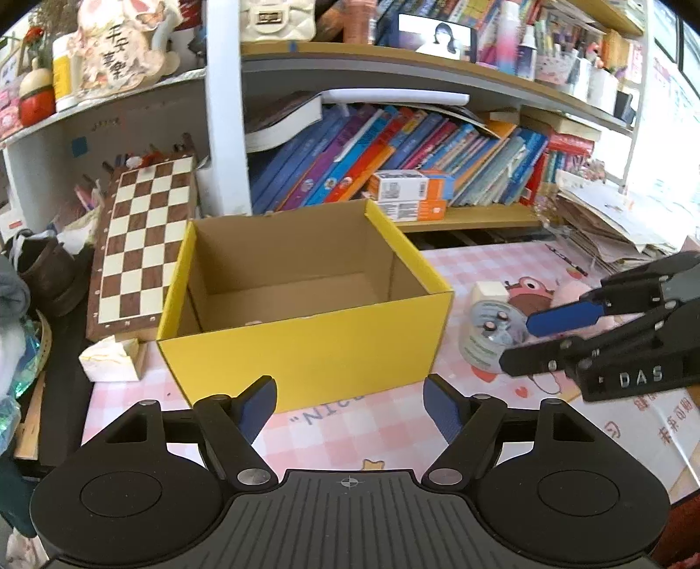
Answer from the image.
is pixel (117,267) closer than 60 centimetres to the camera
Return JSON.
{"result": true}
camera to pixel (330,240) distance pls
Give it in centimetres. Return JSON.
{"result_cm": 43.5}
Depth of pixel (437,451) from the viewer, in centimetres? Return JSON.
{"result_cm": 27.0}
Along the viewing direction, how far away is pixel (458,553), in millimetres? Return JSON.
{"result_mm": 38}
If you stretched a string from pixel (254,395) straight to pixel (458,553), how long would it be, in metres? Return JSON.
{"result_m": 0.096}
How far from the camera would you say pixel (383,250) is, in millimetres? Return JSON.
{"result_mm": 390}
